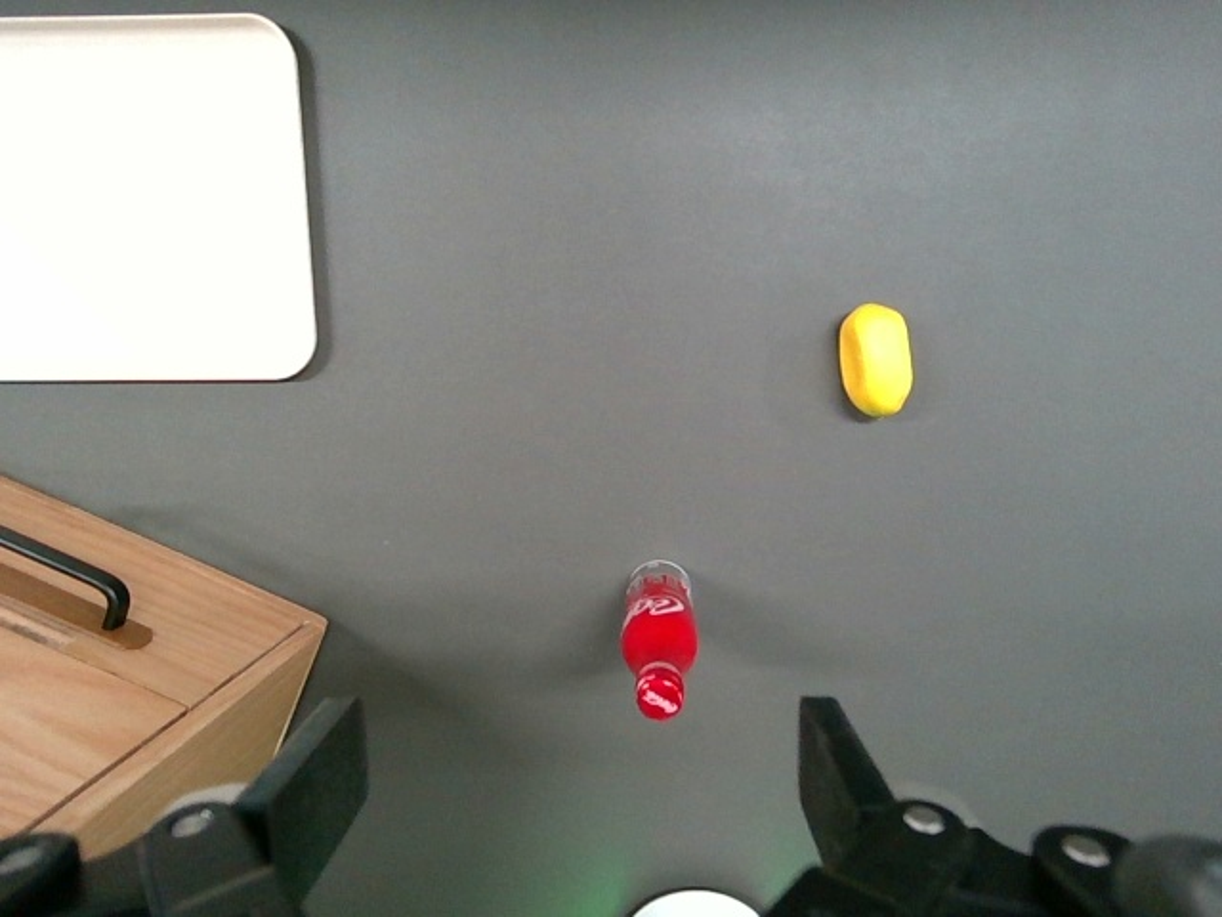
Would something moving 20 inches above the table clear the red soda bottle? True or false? true
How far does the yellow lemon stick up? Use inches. 1.4
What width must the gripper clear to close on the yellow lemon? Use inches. 1.9
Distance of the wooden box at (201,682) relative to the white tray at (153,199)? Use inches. 14.5
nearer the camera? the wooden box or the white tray wooden box
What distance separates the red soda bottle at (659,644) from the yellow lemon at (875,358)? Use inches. 10.3
